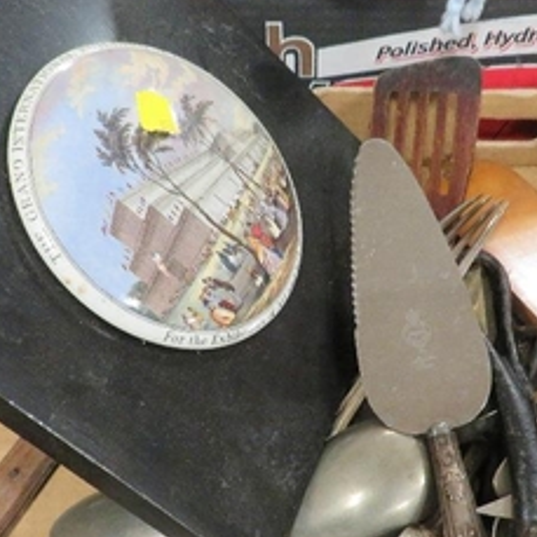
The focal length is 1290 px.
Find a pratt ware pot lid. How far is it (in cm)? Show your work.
Pixel: (155, 195)
Edge pixels: (45, 66), (266, 324)
Size in pixels = sqrt((266 - 45)**2 + (324 - 66)**2) = 340 px
Real size ~ 12.3 cm
Depth = focal length * real size / size in pixels = 1290 * 12.3 / 340 = 46.7 cm
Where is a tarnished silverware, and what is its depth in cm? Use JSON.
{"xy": [432, 397], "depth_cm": 49.1}
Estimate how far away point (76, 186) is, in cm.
45.0
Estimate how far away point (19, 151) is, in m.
0.447
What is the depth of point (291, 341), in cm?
50.1
